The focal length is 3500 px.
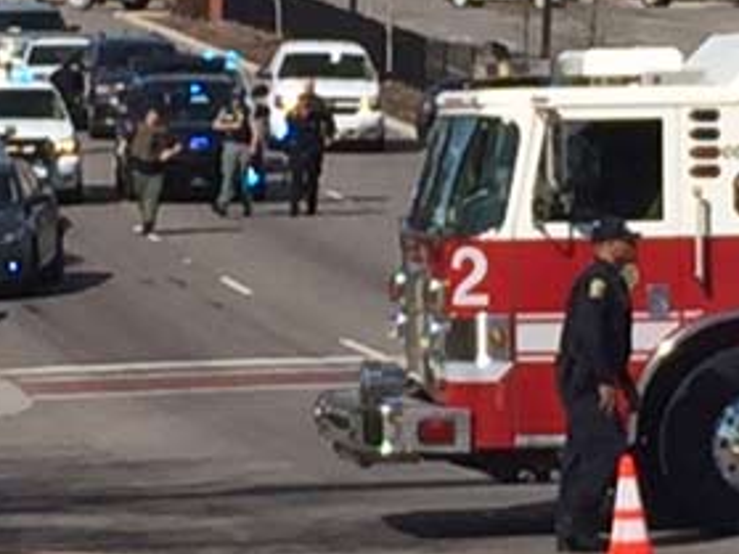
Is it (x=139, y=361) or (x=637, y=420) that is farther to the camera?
(x=139, y=361)

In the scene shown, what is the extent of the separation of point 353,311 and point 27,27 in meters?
37.9

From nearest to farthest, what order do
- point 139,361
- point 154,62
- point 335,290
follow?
1. point 139,361
2. point 335,290
3. point 154,62

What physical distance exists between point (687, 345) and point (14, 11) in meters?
56.9

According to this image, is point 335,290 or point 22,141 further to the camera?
point 22,141

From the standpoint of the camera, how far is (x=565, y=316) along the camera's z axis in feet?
59.4

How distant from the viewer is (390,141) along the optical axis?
196 ft

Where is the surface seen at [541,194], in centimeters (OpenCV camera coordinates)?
(91, -44, 1863)

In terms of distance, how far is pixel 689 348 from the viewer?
18629mm

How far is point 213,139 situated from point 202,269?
25.3 ft

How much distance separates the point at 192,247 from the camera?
1713 inches

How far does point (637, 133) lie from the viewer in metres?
18.7

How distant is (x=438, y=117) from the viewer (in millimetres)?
19731

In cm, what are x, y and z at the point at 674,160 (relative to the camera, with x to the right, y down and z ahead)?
(161, -62, 1863)

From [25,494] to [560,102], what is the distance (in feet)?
17.3

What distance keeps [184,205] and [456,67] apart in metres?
16.3

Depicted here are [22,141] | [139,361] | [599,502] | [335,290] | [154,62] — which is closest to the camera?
[599,502]

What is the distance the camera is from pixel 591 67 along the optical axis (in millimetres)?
19172

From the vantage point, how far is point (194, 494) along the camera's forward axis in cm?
2197

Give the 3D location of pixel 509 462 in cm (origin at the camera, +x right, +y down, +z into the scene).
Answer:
(75, 100, 1891)

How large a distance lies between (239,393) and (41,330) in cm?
641

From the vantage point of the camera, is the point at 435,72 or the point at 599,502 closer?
the point at 599,502

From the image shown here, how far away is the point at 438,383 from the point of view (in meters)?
18.8
